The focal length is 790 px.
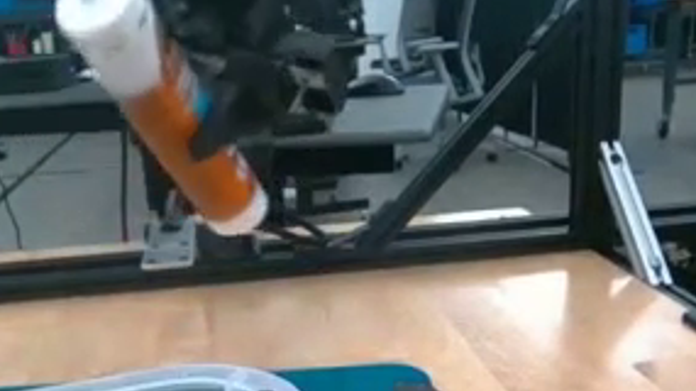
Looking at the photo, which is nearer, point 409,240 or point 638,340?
point 638,340

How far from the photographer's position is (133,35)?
42.6 centimetres

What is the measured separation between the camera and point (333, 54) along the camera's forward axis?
1.639 feet

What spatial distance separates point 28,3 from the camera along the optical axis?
1267 mm

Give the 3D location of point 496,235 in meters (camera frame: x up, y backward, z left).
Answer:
(-0.044, -0.849, -0.153)

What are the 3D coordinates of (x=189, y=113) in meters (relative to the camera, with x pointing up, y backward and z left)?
(0.050, -0.489, 0.100)

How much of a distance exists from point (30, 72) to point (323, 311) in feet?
2.70

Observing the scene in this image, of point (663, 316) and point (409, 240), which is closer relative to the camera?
point (663, 316)

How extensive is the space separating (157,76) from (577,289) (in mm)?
451

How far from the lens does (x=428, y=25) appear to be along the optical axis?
13.961 feet

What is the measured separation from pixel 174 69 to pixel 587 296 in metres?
0.44

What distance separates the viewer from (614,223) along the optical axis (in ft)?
2.73

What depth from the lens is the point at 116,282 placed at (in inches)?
29.89

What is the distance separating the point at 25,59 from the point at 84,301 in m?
0.69

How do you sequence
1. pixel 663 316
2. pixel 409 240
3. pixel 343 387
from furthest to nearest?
pixel 409 240
pixel 663 316
pixel 343 387

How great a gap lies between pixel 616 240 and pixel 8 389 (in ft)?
1.98

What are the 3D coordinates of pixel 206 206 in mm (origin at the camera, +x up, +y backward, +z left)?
(-8, -549, 100)

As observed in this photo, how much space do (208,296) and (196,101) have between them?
0.30 meters

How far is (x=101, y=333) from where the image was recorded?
2.160 ft

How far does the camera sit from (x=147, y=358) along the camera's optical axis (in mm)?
605

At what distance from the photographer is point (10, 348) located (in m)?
0.63

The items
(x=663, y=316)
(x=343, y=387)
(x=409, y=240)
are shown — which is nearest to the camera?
(x=343, y=387)
